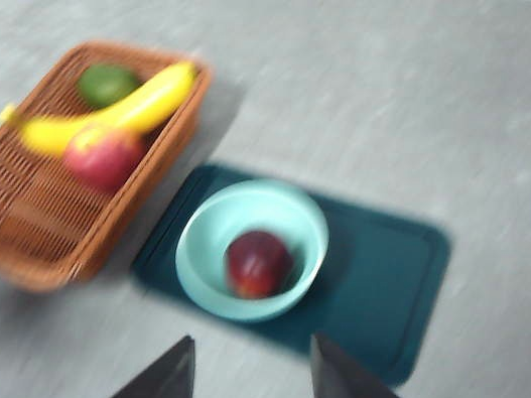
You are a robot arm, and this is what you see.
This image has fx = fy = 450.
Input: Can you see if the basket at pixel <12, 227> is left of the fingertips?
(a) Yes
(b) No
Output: a
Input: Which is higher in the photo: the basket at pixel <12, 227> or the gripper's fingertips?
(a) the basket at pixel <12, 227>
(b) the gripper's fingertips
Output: a
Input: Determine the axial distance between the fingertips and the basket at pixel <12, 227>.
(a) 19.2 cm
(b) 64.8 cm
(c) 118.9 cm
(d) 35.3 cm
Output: d
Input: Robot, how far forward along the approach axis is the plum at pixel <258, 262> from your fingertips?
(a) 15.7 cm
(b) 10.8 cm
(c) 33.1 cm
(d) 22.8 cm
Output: d
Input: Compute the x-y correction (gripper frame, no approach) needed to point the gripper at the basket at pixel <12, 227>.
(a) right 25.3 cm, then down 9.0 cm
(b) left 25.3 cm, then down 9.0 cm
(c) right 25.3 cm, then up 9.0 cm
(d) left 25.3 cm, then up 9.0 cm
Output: b
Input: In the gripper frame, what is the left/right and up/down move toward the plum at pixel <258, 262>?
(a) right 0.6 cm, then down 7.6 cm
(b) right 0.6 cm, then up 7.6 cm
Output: a
